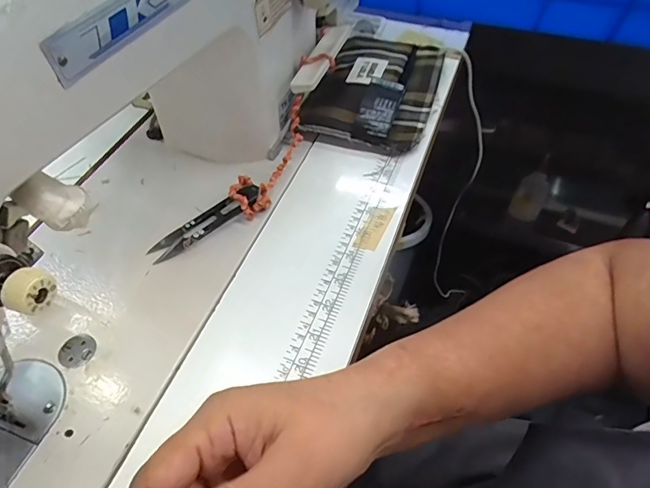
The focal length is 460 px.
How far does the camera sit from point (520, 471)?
288 millimetres

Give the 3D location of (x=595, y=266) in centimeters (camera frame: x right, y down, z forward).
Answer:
(18.3, 1.5, 31.4)

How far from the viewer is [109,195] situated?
1.365 ft

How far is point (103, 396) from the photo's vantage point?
30.3cm

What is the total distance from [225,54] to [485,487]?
41.8 cm

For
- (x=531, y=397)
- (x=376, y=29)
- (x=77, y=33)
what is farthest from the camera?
(x=376, y=29)

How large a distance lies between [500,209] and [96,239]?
3.226ft

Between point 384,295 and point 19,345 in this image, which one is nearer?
point 19,345

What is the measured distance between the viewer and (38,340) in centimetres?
32.4

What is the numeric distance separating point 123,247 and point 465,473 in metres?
0.358

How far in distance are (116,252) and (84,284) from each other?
0.114ft

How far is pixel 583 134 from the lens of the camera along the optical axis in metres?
1.001

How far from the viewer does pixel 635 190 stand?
1092mm

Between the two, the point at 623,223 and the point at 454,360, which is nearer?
the point at 454,360

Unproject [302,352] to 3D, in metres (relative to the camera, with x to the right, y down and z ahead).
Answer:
(-0.016, 0.074, 0.318)

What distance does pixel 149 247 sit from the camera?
381 millimetres

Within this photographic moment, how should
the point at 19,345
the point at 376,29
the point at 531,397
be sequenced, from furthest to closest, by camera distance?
the point at 376,29 > the point at 19,345 > the point at 531,397

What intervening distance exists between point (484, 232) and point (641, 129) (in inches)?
15.71

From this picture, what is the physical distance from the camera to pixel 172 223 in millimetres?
400

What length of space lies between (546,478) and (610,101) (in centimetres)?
77.4

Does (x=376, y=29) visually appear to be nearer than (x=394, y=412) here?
No

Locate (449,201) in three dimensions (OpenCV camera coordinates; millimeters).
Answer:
(264, -91, 984)

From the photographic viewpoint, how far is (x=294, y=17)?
405mm
